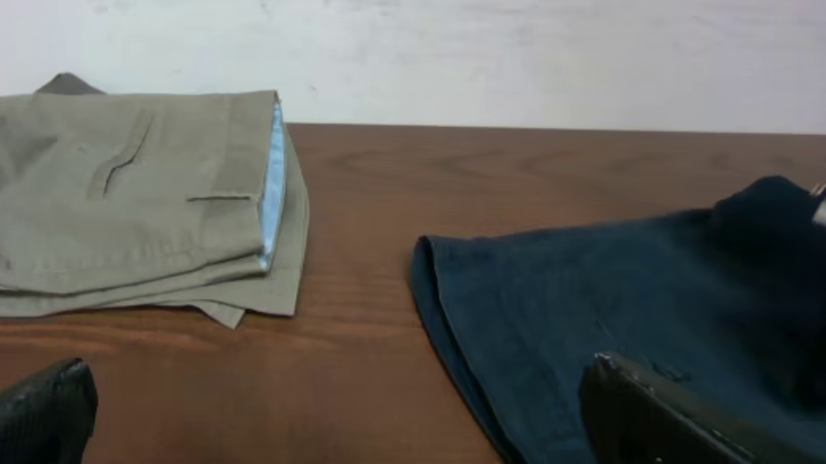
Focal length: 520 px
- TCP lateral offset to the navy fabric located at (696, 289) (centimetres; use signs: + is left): -25.3
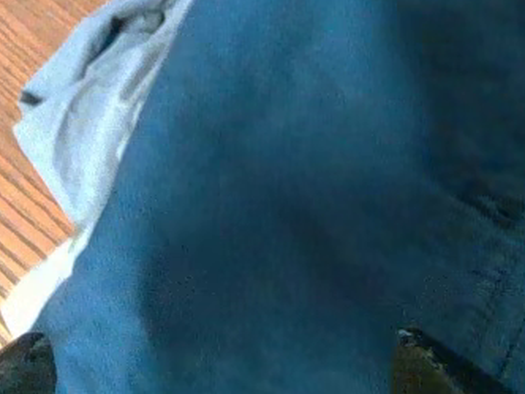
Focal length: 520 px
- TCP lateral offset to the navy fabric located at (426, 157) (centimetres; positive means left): -7.2
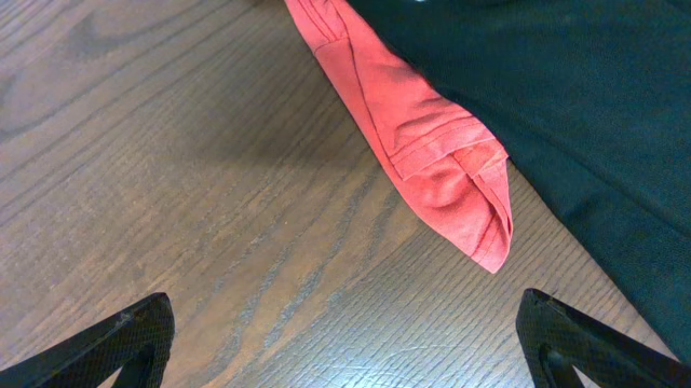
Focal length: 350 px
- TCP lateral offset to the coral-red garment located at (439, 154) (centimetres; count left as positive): -5.8
